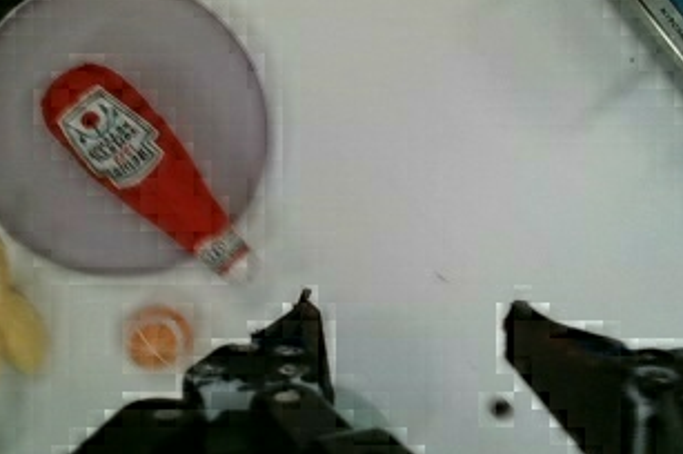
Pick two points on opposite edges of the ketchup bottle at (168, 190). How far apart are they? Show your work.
True span: about 21.8 cm
Edge pixels: (62, 76), (246, 275)
Span in pixels = sqrt((246 - 62)^2 + (275 - 76)^2) = 271 px
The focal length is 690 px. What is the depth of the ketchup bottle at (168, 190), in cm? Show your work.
Depth = focal length * true span / span in pixels = 690 * 21.8 / 271 = 55.5 cm
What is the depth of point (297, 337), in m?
0.136
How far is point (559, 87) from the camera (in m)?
0.585
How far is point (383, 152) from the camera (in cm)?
57.3
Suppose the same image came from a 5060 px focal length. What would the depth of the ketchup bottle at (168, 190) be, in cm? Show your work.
Depth = focal length * true span / span in pixels = 5060 * 21.8 / 271 = 407.0 cm
